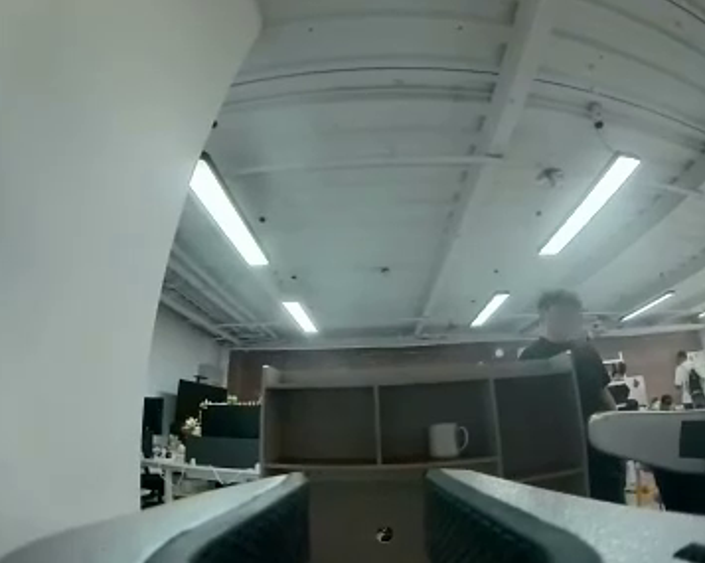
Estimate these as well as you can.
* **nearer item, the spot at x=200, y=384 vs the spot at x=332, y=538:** spot at x=332, y=538
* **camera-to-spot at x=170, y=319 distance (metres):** 4.36
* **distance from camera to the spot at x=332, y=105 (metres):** 1.80
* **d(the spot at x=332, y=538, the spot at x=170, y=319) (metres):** 4.65
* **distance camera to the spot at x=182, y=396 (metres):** 3.94
